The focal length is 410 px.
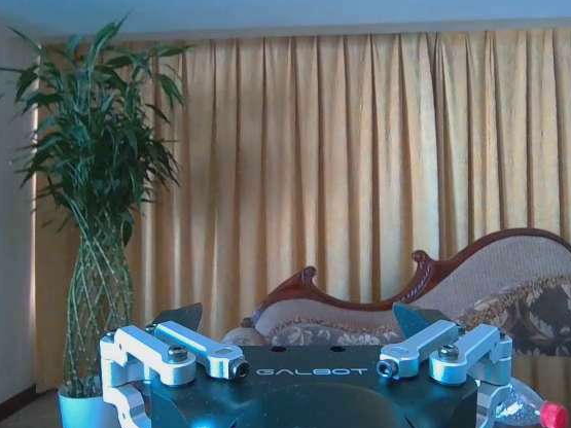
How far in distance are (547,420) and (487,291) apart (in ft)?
5.037

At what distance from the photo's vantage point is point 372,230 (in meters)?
2.596

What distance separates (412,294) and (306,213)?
0.873 m

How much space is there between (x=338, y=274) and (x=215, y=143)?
1162 millimetres

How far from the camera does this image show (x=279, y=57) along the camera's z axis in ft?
8.724

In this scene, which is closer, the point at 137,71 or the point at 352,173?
the point at 137,71

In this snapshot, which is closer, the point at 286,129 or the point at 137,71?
the point at 137,71

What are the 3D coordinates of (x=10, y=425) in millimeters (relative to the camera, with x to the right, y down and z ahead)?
(-1544, 1189, 2226)

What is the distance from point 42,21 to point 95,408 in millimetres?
2112

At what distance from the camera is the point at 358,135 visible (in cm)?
261.3

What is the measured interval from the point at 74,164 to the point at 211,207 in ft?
3.118

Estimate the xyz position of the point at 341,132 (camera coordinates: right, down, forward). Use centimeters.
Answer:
(35.7, -52.6, 261.9)

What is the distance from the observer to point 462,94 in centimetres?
261.9

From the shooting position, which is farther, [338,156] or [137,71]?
[338,156]

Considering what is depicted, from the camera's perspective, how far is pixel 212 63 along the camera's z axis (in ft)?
8.772

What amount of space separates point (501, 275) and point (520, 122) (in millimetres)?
1200

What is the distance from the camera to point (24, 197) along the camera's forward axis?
2.548 meters

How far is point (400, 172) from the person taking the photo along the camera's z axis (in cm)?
258.3

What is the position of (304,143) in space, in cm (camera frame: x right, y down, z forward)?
(11.9, -45.5, 262.8)

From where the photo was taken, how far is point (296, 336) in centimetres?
173.3

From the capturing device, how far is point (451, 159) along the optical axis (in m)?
2.599
